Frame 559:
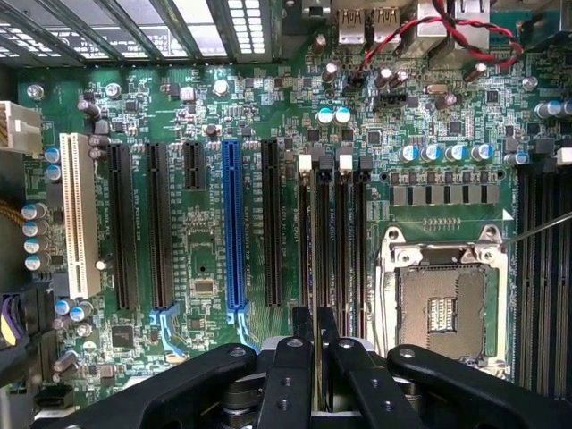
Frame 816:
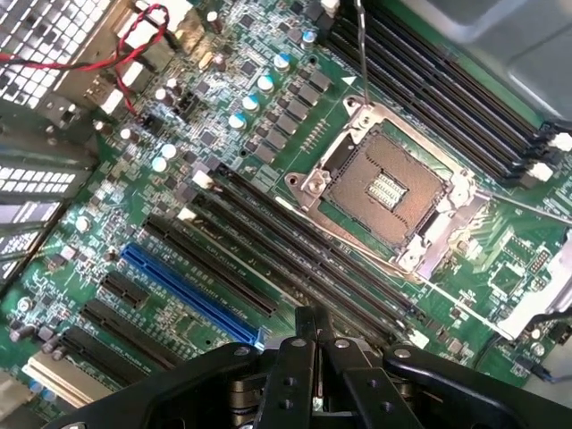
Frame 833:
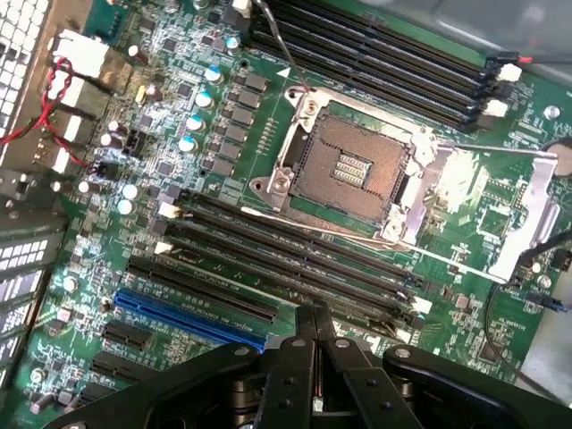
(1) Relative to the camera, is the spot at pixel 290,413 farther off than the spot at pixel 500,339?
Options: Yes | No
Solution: No
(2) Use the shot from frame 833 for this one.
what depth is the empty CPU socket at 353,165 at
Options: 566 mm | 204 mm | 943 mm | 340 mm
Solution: 204 mm
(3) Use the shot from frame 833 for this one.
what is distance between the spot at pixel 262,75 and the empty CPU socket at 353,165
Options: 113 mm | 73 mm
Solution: 73 mm
